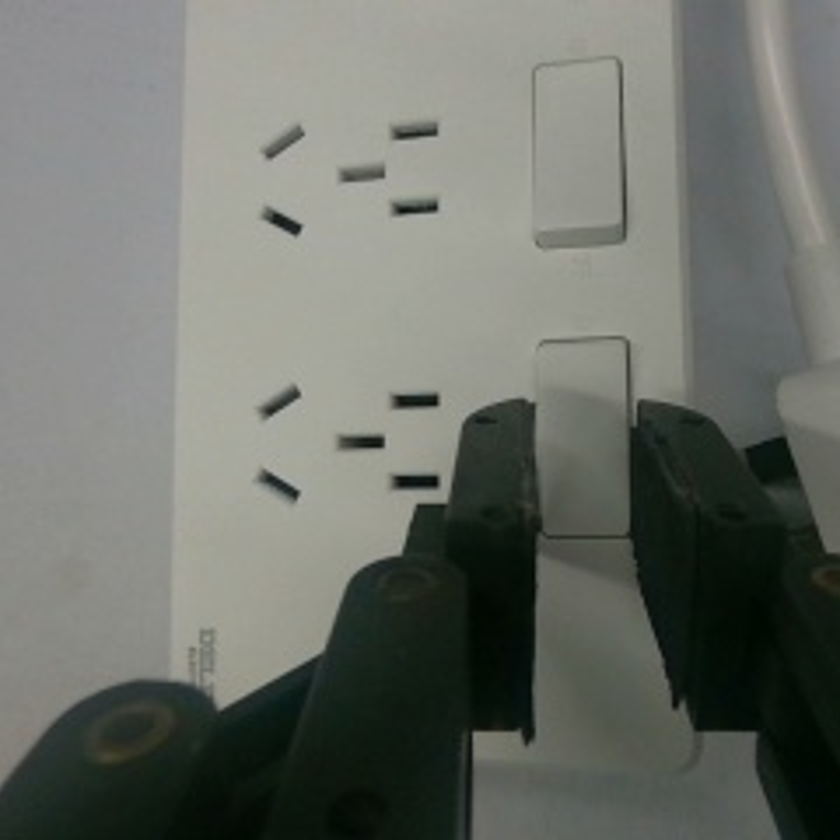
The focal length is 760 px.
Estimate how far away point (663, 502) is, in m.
0.08
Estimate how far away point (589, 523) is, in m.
0.09
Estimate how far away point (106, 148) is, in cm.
16.3
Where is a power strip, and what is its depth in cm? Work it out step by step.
Pixel: (439, 253)
Edges: (180, 385), (687, 385)
Size in pixels = 687 - 180 = 507 px
Actual size ~ 8.4 cm
Depth = focal length * actual size / size in pixels = 760 * 8.4 / 507 = 12.6 cm
